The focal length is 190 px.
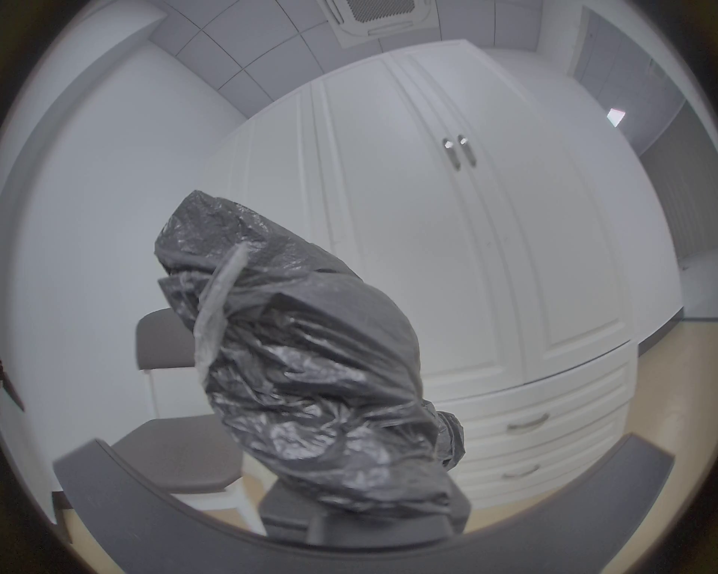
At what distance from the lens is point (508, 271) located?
37.2 centimetres

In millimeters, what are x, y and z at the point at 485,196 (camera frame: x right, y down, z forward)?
(313, -224, 398)

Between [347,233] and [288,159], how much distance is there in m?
0.42

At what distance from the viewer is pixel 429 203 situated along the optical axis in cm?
44.4

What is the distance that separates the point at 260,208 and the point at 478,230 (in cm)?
69.6

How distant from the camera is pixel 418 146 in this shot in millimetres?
463

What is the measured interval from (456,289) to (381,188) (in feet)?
1.06

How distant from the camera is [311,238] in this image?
0.55 metres

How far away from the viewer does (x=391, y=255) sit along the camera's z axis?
1.527 ft

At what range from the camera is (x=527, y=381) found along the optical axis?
328 mm

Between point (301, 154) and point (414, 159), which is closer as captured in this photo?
point (414, 159)

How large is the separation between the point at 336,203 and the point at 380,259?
0.22 meters

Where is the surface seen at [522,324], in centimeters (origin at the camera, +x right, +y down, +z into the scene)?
(36.8, 8.3, 35.1)

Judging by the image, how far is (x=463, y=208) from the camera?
41.5cm

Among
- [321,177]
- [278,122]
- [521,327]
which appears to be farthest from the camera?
[278,122]

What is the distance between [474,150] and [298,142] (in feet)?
2.00

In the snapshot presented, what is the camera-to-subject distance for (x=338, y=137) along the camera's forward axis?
0.55 metres

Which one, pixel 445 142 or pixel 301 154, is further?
pixel 301 154

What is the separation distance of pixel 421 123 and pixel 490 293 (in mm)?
526

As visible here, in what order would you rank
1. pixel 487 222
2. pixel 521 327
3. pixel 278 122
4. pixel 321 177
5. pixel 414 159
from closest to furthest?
pixel 521 327 → pixel 487 222 → pixel 414 159 → pixel 321 177 → pixel 278 122

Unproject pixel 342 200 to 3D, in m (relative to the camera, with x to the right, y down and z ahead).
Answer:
(-0.044, -0.248, 0.523)

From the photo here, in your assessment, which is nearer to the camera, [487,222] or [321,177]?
[487,222]

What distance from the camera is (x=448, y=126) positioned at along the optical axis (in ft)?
1.43
